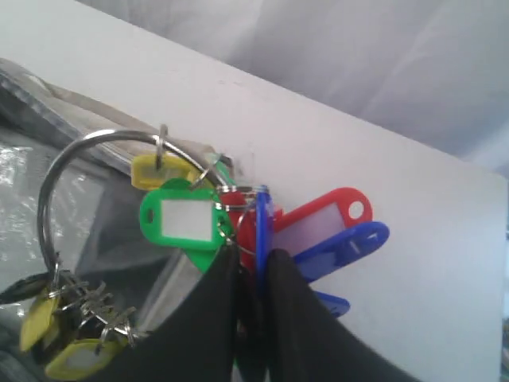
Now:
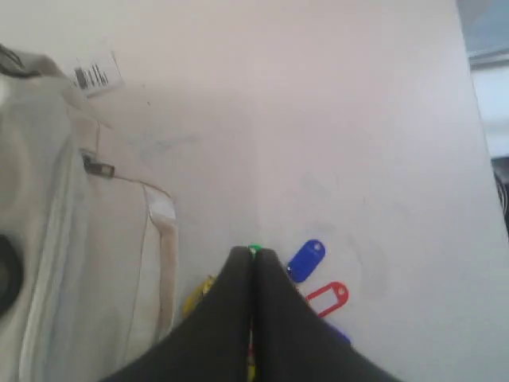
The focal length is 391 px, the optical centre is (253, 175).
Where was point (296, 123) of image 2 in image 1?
[375, 258]
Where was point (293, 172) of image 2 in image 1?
[363, 296]
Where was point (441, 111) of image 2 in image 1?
[486, 291]
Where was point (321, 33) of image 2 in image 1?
[412, 194]
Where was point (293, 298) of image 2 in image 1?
on the gripper
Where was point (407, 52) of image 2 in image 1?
[472, 233]
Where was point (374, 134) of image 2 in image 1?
[432, 290]
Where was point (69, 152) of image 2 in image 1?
hidden
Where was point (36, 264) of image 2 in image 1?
hidden
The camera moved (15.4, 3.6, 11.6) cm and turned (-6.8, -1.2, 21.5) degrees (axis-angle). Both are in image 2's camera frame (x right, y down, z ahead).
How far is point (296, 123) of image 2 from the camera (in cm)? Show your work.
In image 1: (375, 258)
Lens distortion: small
Corrected for the turn = (375, 258) rotated by (6.8, 1.2, -21.5) degrees = (396, 161)
Shift in x = 396 − 296 = 100 px
Pixels from centre = 396 − 253 = 143 px
Depth = (focal length × move right − pixels from centre × move ahead) / shift = (391 × 15.4 − 143 × 11.6) / 100 = (6021.4 − 1658.8) / 100 = 4362.6 / 100 = 43.6 cm
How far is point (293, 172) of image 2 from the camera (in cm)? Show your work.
In image 1: (363, 296)
Lens distortion: small
Corrected for the turn = (363, 296) rotated by (6.8, 1.2, -21.5) degrees = (397, 200)
Shift in x = 397 − 293 = 104 px
Pixels from centre = 397 − 253 = 144 px
Depth = (focal length × move right − pixels from centre × move ahead) / shift = (391 × 15.4 − 144 × 11.6) / 104 = (6021.4 − 1670.4) / 104 = 4351 / 104 = 41.8 cm
